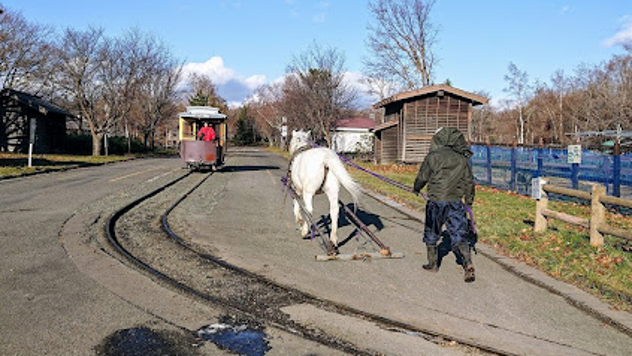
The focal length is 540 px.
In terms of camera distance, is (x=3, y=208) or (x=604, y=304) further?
(x=3, y=208)

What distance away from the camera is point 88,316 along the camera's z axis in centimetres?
556

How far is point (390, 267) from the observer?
809 centimetres

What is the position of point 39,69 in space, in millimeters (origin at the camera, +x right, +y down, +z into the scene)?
(-25054, -9884, 50865)

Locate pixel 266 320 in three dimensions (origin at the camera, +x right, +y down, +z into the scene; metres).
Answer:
(-0.49, 1.43, 5.55)

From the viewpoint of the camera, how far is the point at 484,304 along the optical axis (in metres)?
6.41

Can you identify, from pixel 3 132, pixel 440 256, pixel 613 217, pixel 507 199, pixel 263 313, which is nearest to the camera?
pixel 263 313

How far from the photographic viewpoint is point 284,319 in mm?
5641

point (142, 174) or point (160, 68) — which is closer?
point (142, 174)

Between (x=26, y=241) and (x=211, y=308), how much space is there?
4891 mm

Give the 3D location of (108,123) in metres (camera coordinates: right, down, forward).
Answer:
(-19.20, -5.09, 51.67)

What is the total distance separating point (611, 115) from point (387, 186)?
42010 mm

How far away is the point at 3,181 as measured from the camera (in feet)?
70.0

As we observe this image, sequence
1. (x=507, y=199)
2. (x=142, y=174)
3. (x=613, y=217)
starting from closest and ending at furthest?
(x=613, y=217) → (x=507, y=199) → (x=142, y=174)

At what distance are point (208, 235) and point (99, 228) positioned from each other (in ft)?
6.79

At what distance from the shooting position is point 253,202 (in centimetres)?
1551

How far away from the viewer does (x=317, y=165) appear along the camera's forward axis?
9.14 meters

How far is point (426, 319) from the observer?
5756 millimetres

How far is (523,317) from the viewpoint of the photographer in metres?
5.99

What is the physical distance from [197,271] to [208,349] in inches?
112

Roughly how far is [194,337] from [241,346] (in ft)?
1.58

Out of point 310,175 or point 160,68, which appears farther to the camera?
point 160,68

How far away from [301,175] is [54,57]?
48883 millimetres
